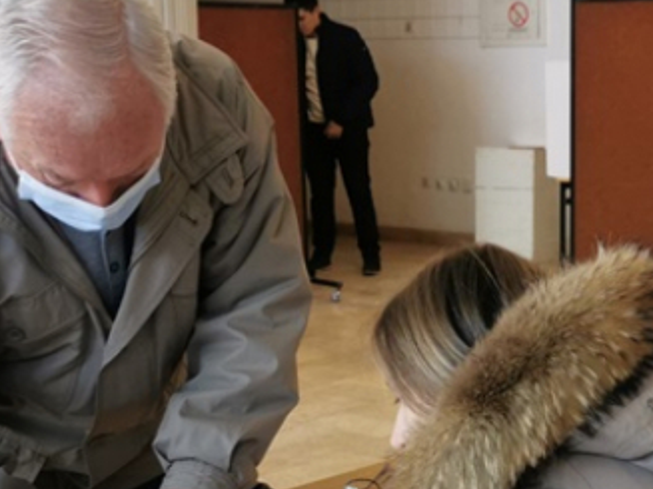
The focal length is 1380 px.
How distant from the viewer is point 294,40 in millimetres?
8211

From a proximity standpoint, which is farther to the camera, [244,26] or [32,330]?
[244,26]

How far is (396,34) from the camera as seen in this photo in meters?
10.2

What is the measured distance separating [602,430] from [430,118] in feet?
30.0

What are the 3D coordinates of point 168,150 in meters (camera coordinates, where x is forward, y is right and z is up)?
(1.76, -0.19, 0.11)

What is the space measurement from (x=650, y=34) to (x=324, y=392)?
221 cm

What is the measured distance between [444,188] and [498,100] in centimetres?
83

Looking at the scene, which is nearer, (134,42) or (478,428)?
(478,428)

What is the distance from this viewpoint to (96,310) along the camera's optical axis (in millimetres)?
1704

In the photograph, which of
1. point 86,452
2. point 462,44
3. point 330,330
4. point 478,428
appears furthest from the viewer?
point 462,44

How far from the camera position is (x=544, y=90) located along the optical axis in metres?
9.45

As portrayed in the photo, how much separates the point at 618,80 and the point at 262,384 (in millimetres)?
4913

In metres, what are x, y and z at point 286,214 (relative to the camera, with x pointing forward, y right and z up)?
(1.90, -0.05, 0.04)

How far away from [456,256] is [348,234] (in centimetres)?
975

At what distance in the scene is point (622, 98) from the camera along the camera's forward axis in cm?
639

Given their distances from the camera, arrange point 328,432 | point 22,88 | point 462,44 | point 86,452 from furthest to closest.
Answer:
point 462,44, point 328,432, point 86,452, point 22,88

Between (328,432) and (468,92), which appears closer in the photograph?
(328,432)

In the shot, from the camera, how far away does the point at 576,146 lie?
656cm

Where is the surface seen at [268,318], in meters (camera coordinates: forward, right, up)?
(1.82, -0.07, -0.10)

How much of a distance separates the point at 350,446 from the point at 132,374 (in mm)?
3222

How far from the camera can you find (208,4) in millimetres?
7665

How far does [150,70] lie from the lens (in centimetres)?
159

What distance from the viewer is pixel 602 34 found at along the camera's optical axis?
6.40m
